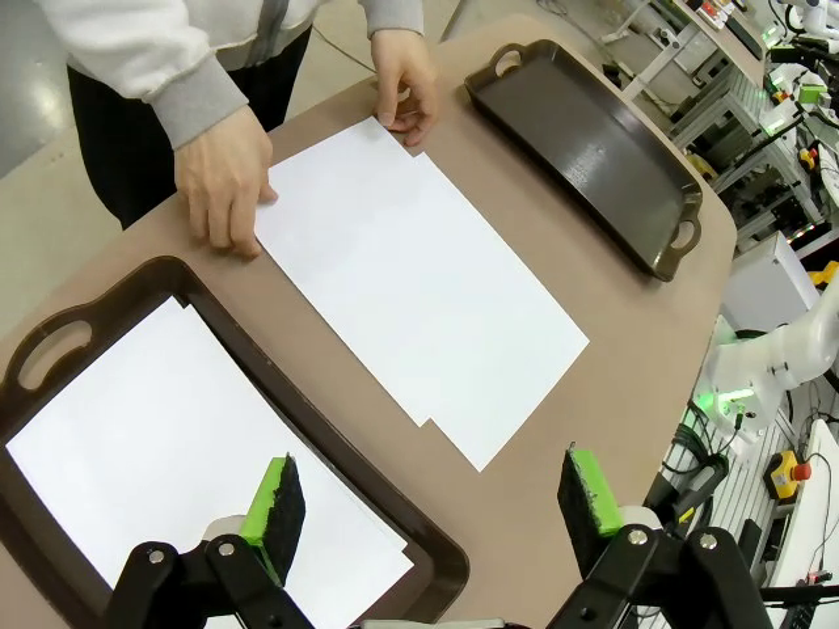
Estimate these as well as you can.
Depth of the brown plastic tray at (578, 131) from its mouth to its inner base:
2.6cm
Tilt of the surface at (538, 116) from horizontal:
0 degrees
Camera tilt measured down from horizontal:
61 degrees
